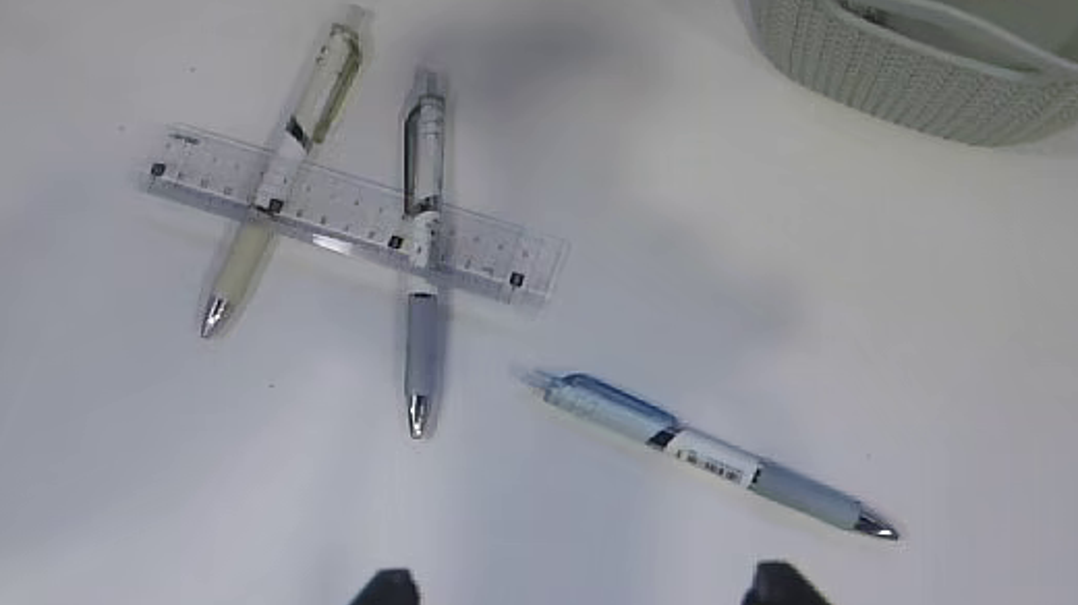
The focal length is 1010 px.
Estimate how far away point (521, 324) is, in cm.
39.6
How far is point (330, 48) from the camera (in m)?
0.41
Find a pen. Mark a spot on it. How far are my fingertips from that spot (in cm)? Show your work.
Where the fingertips would meet: at (572, 594), depth ≈ 12.1 cm
Pen: at (581, 394), depth ≈ 37.9 cm
Forward = object depth - fingertip depth = 37.9 - 12.1 = 25.8 cm
Right of the fingertips ≈ 0.1 cm
Down from the fingertips ≈ -2.0 cm
Straight-line distance = sqrt(forward^2 + right^2 + down^2) = sqrt(25.8^2 + 0.1^2 + (-2.0)^2) = 25.9 cm
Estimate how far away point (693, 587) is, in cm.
37.2
